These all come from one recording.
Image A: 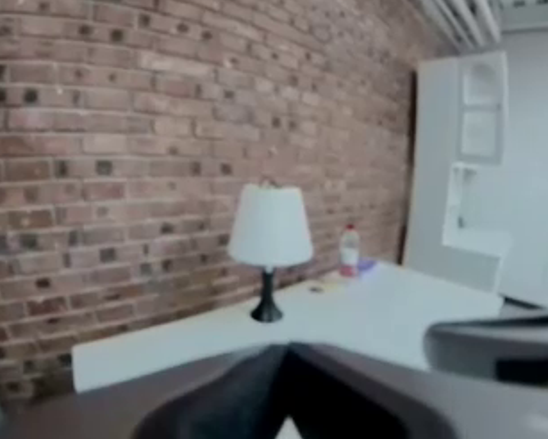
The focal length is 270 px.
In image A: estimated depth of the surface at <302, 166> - 1055 millimeters.
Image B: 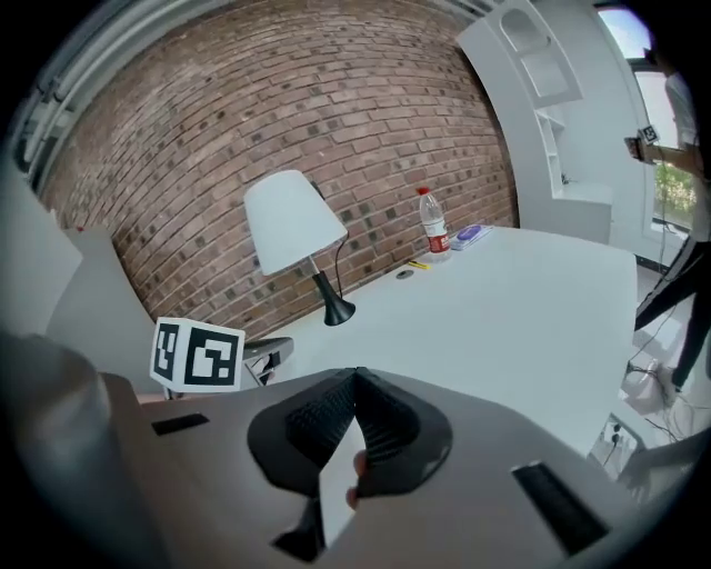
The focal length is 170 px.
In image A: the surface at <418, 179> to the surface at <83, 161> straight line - 1704 millimeters.
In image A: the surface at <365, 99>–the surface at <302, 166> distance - 562 millimeters.
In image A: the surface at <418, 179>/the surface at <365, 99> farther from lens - The surface at <418, 179>.
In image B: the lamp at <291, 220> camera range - 274 millimeters.
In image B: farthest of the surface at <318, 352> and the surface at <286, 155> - The surface at <286, 155>.
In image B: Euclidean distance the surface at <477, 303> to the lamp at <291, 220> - 381 millimeters.
